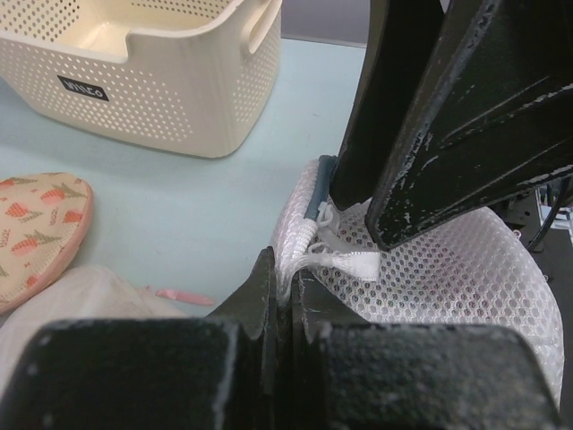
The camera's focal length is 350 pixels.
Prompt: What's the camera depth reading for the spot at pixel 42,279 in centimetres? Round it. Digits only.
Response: 34

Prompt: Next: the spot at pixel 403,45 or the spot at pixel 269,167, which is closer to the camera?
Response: spot at pixel 403,45

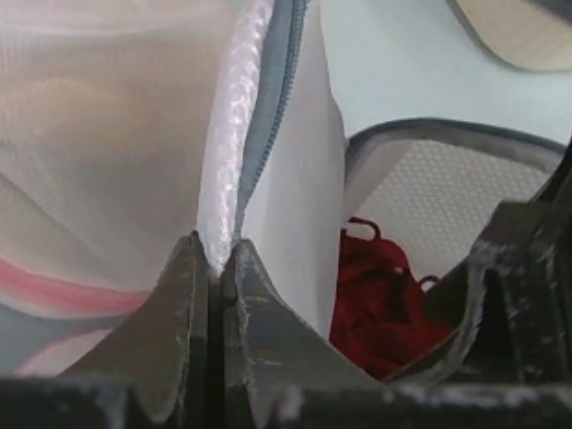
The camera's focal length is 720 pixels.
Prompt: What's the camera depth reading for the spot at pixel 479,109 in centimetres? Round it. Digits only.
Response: 45

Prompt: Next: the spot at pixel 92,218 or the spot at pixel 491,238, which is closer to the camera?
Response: spot at pixel 491,238

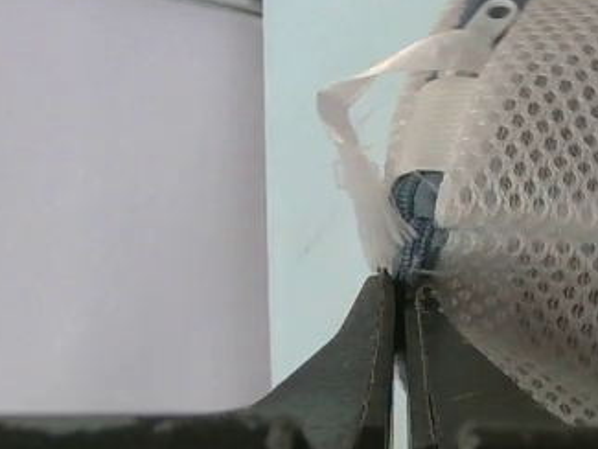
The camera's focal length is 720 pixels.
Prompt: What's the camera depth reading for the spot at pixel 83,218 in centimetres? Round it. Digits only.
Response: 81

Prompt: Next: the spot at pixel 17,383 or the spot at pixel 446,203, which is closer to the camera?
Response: spot at pixel 446,203

